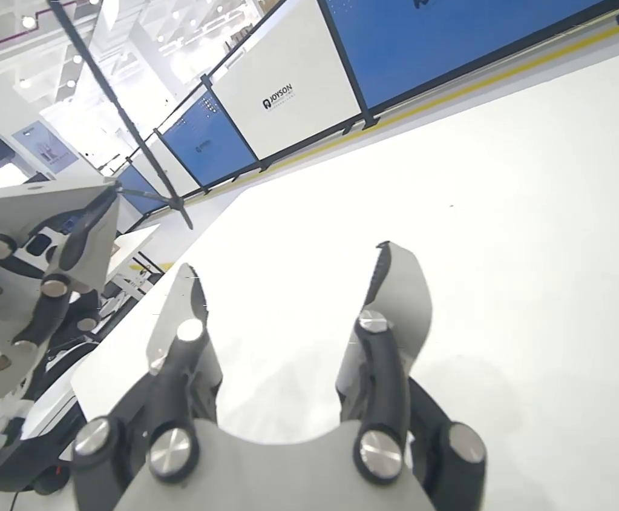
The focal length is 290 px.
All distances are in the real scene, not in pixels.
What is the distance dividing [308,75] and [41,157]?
11.970 ft

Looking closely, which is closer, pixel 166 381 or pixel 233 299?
pixel 166 381

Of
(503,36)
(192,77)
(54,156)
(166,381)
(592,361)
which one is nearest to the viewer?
(166,381)

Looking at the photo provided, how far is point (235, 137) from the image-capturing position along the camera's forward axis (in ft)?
9.239

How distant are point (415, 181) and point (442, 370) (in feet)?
0.776

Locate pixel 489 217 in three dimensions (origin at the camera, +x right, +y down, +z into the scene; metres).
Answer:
(0.155, -0.031, 0.254)

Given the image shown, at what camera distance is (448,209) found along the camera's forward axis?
11.22 inches

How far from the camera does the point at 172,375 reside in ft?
0.229

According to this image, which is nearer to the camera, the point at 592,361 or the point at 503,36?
the point at 592,361

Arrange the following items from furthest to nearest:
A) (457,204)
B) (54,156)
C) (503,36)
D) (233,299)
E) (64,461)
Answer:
(54,156), (503,36), (64,461), (233,299), (457,204)

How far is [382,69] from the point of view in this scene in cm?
203.0

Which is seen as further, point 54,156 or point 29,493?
point 54,156

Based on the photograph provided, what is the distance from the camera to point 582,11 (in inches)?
57.39

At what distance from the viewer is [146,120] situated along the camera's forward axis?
15.681ft

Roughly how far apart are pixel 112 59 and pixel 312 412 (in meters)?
6.465

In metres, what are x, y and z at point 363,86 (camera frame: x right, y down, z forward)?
(0.403, -1.251, 2.145)

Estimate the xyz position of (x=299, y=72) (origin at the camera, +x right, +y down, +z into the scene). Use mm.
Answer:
(-83, -1437, 2236)

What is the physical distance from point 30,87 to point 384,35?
5.542m

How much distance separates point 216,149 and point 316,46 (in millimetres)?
1472

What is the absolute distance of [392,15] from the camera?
1801 millimetres

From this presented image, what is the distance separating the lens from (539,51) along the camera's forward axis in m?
1.625

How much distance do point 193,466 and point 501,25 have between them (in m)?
2.278

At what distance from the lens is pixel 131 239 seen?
154.4cm
